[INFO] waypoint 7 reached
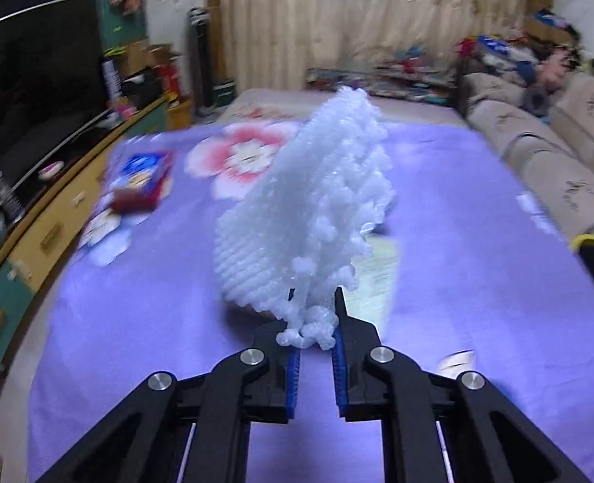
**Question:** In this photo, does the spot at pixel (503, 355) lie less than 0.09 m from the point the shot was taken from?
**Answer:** no

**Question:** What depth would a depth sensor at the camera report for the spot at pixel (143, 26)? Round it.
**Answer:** The spot at pixel (143, 26) sits about 1.7 m away.

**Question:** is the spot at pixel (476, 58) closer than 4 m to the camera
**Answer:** yes

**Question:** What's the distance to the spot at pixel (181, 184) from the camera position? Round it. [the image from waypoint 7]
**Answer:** About 0.3 m.

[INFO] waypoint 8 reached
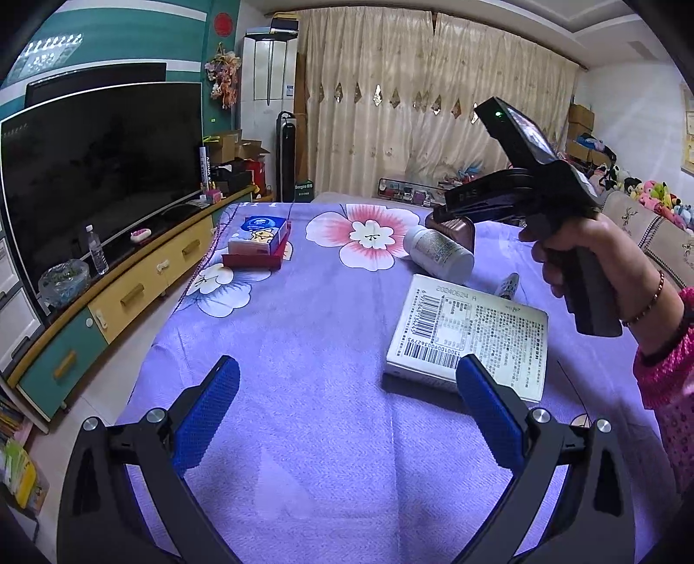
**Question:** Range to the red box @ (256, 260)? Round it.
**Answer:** Approximately 0.3 m.

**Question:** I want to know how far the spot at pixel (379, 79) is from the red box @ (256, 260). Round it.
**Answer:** 2.7 m

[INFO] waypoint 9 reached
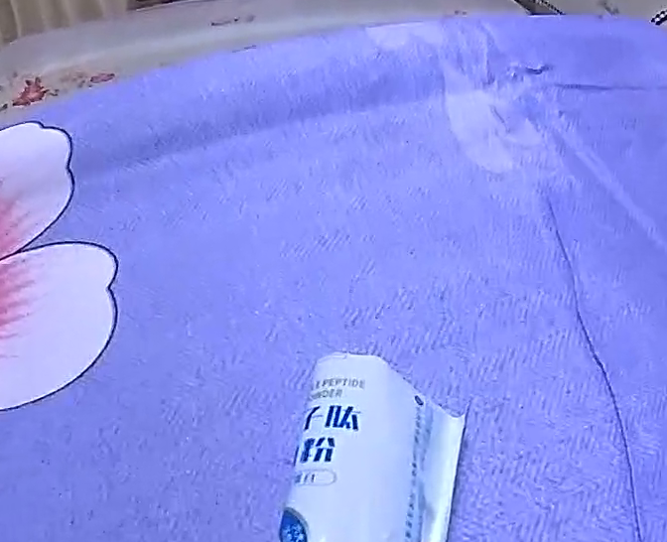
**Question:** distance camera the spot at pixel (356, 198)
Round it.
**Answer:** Somewhere near 0.2 m.

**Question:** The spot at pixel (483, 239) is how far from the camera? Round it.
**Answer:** Estimated at 0.2 m.

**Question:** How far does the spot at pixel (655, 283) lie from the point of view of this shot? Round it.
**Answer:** I'd say 0.2 m.

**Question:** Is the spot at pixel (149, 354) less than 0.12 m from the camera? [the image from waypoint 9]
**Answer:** no

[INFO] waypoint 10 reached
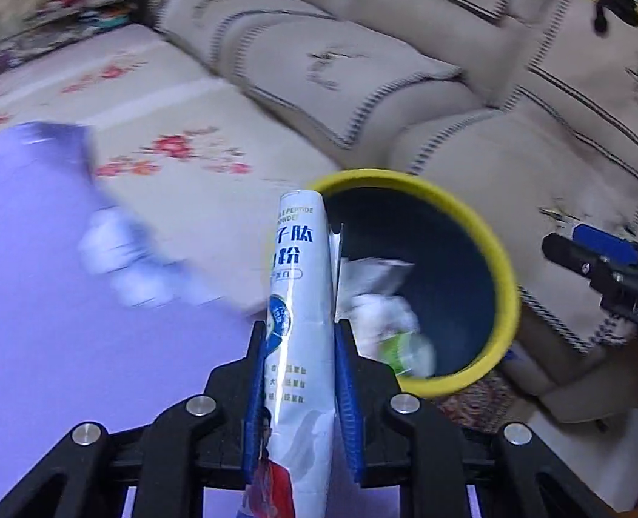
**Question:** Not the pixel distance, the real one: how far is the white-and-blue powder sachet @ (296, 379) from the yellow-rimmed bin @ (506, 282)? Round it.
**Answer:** My estimate is 0.3 m.

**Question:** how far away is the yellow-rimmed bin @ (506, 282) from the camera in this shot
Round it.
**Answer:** Around 0.3 m.

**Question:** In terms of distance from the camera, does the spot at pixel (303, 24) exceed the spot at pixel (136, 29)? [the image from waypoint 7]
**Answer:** yes

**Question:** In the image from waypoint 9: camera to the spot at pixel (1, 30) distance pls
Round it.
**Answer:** Depth: 2.2 m.

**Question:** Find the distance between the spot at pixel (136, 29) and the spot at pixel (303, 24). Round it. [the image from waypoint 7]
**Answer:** Around 1.5 m.

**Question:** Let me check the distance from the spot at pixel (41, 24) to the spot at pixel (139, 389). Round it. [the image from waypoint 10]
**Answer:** It comes to 2.5 m.

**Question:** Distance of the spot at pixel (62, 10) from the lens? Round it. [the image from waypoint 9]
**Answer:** Close to 2.2 m.

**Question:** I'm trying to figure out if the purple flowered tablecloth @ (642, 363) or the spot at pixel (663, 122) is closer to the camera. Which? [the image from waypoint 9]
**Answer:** Pretty sure it's the purple flowered tablecloth @ (642, 363).

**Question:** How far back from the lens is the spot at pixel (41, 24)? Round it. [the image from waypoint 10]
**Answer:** I'd estimate 1.4 m.

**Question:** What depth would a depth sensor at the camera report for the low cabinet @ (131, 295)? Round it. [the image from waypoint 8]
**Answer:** Roughly 1.0 m.

